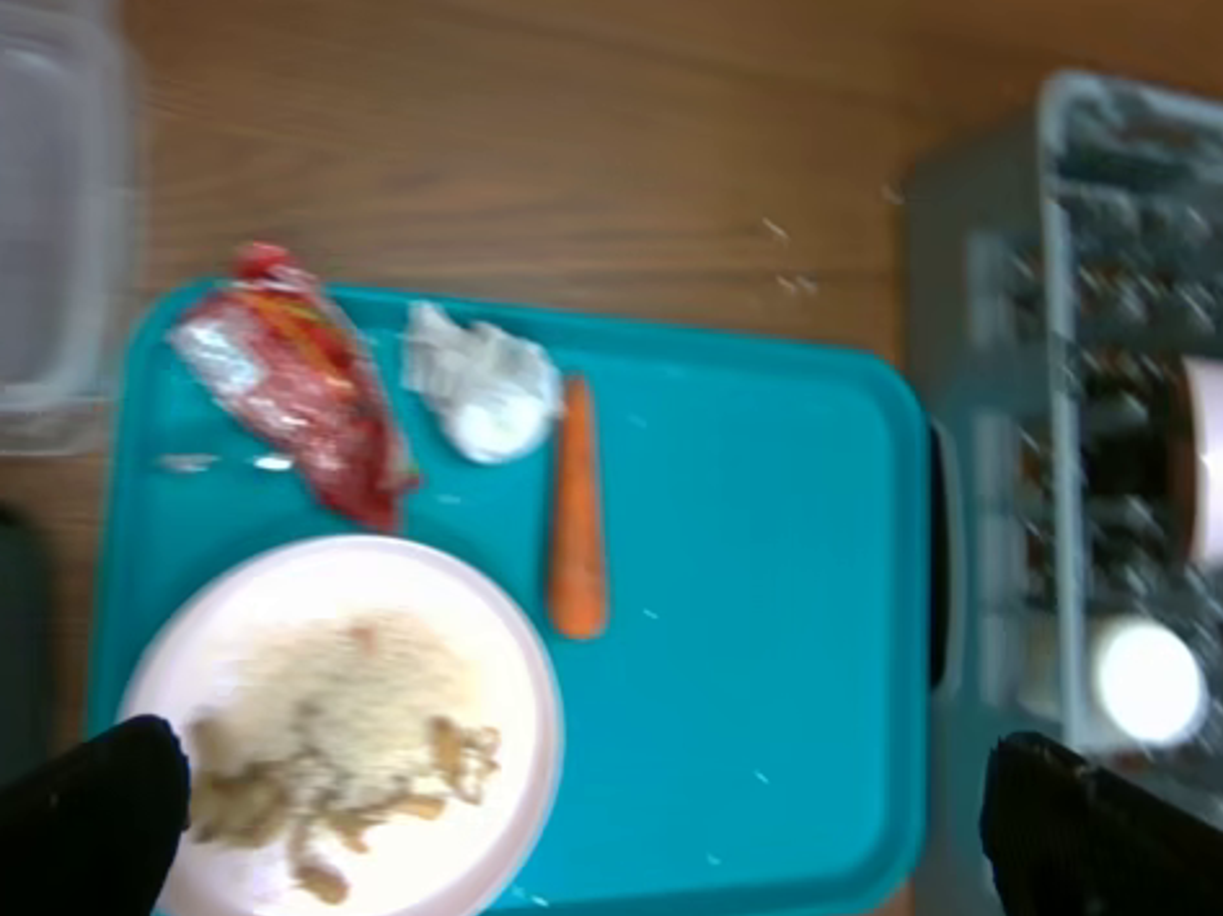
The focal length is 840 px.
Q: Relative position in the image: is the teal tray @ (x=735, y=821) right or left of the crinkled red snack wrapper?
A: right
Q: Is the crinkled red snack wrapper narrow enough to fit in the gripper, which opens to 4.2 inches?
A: yep
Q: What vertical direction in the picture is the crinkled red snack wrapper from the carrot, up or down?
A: up
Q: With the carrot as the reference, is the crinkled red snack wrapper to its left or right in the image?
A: left
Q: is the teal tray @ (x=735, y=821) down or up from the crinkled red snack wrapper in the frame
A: down
